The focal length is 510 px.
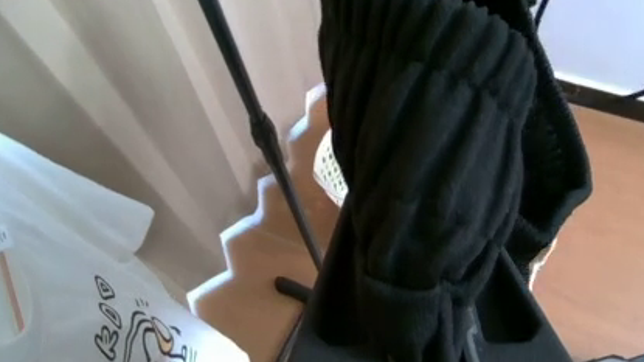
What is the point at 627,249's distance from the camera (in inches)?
52.89

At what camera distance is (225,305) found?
144.4cm

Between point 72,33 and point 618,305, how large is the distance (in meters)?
1.38

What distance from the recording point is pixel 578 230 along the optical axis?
1.40 m

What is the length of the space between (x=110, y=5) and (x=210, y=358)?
0.60 metres

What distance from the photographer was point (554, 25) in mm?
1457

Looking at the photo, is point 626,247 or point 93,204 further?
point 626,247

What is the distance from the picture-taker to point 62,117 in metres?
0.87

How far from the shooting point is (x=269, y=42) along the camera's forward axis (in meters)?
1.38

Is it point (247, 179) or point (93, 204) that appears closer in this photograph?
point (93, 204)

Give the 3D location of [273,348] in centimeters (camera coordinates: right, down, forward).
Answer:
(-12.6, 44.8, 134.4)

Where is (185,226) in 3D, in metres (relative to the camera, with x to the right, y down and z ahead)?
(-0.338, 0.113, 1.297)

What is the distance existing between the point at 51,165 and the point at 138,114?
1.514ft

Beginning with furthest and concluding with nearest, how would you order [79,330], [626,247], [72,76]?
[626,247] → [72,76] → [79,330]

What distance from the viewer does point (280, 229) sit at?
61.18 inches

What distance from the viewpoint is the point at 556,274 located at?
1.34 m

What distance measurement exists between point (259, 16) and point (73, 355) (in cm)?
101.0

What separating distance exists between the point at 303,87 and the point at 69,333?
4.191 ft

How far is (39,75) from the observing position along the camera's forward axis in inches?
31.82

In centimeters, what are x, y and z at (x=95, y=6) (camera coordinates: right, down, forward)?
(-36.1, -27.9, 86.4)

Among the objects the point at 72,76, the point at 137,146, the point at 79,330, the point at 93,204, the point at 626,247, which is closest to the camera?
the point at 79,330

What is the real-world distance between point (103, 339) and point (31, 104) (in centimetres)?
46.2

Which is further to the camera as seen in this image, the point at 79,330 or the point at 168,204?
the point at 168,204
